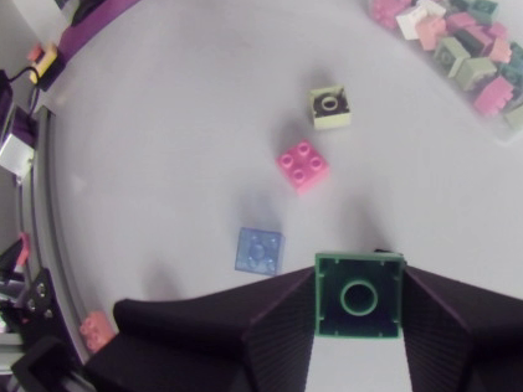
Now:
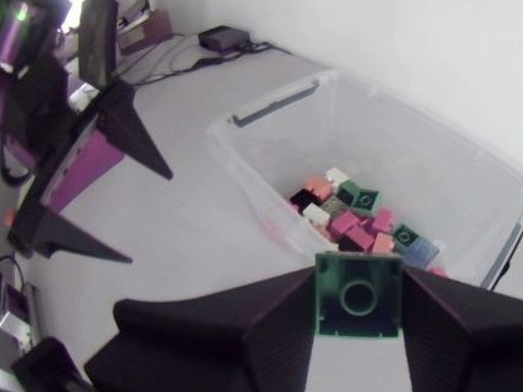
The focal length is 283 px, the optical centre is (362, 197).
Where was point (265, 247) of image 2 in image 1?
[367, 29]
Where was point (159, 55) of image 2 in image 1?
out of view
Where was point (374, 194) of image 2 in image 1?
[493, 4]
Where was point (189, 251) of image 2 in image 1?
[269, 27]
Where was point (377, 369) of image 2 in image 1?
[492, 171]
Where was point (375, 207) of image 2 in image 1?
[494, 15]
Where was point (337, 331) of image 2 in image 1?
on the gripper
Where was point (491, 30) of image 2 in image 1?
out of view
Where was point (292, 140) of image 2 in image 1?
out of view
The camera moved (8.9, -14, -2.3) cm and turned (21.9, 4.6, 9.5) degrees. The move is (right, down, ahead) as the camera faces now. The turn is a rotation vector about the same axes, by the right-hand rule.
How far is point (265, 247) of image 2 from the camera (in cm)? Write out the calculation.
Match in image 1: (367, 29)
Lens distortion: too large to triangulate
Depth ≈ 36.2 cm
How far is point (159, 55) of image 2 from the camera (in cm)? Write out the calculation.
Match in image 1: out of view, so can't triangulate
Depth ≈ 83.8 cm
